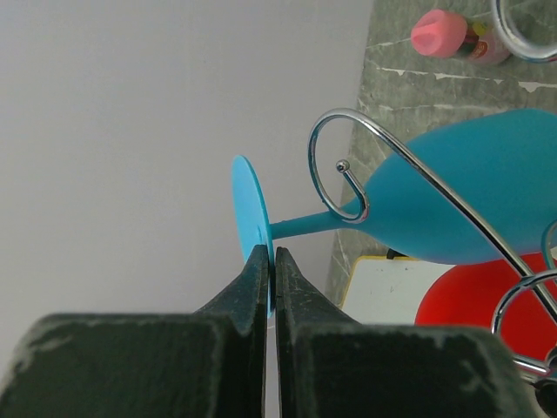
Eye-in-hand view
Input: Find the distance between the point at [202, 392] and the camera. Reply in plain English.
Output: Roughly 3.0 centimeters from the viewpoint.
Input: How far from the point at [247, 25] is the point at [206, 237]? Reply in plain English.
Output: 34.0 centimeters or so.
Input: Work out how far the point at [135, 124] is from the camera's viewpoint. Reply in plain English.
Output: The camera is 47.3 centimeters from the point at [135, 124].
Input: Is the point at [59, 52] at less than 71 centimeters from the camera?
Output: Yes.
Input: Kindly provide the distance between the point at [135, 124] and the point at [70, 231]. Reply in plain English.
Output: Best guess: 18.3 centimeters.
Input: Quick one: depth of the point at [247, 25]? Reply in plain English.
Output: Close to 48.7 centimeters.
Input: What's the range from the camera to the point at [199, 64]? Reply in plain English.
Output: Estimated at 47.9 centimeters.
